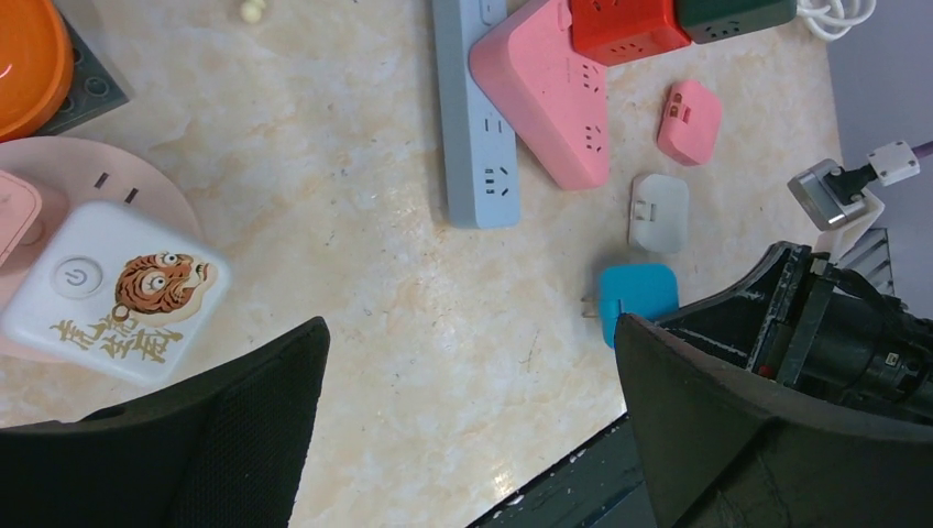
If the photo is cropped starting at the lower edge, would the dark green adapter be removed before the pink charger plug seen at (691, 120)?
no

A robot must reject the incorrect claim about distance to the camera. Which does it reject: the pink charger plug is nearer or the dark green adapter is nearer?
the pink charger plug is nearer

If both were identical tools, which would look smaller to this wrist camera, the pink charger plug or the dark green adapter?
the pink charger plug

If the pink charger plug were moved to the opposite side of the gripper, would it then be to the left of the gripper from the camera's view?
yes

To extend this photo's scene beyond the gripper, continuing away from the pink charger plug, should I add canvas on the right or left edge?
left

